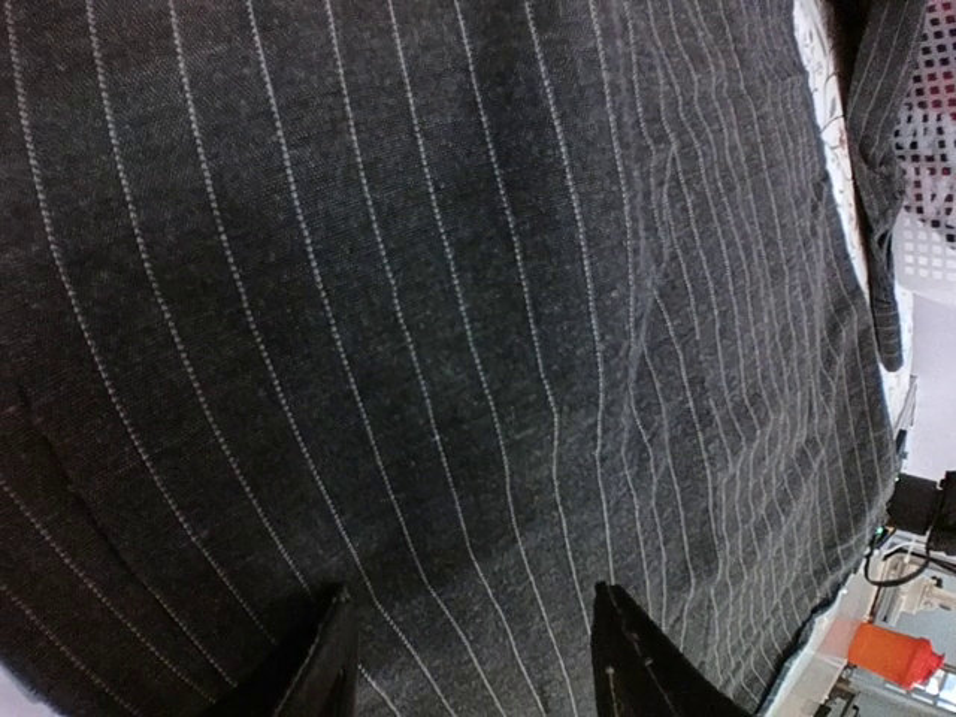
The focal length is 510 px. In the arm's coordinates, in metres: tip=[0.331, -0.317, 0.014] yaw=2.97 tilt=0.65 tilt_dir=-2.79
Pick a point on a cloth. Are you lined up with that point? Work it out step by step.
Cloth: at (456, 309)
Going straight down, the gripper lands at: (442, 580)
Error right in the image ≈ 0.004 m
Error up in the image ≈ 0.059 m
Image right, in the arm's axes = (cos(yaw), sin(yaw)) = (cos(2.97), sin(2.97)) = (-0.985, 0.171)
Image up, in the arm's axes = (-sin(yaw), cos(yaw)) = (-0.171, -0.985)
Move = error right × image right + error up × image up = 0.004 × (-0.985, 0.171) + 0.059 × (-0.171, -0.985) = (-0.014, -0.057) m
Target = tip + move = (0.331, -0.317) + (-0.014, -0.057) = (0.317, -0.374) m
Distance to move = √((-0.014)² + (-0.057)²) = 0.059 m
Lined up (within 0.02 m)? 0.059 ≥ 0.02, so no
